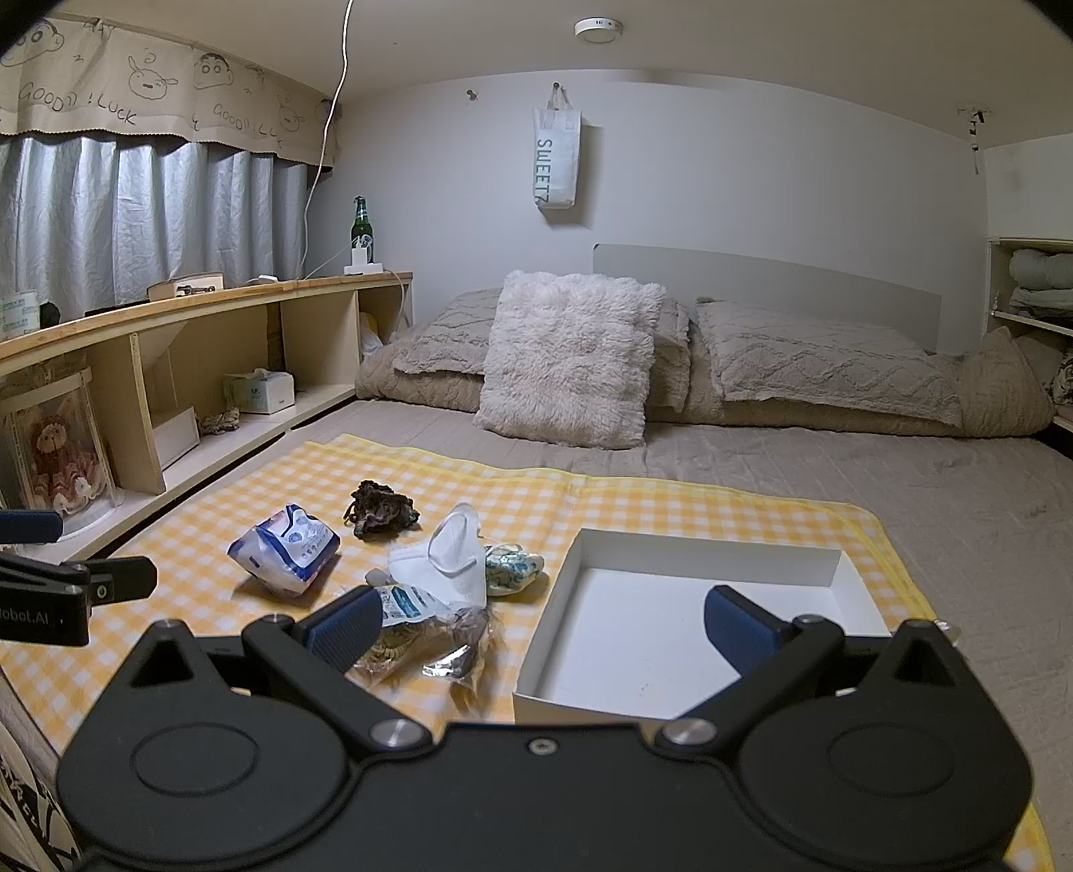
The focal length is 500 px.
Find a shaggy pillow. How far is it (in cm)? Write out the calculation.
Pixel: (568, 361)
Endpoints: (489, 344), (649, 369)
Span in the image = √((649 − 489)² + (369 − 344)²) = 162 px
True span ≈ 34.2 cm
Distance = focal length × true span / span in the image = 500 × 34.2 / 162 = 105.6 cm
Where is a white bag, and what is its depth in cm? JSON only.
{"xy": [556, 152], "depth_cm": 115.3}
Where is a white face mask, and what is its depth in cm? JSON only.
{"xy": [444, 564], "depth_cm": 53.0}
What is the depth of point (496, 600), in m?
0.518
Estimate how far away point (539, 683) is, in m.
0.393
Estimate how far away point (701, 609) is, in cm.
49.0
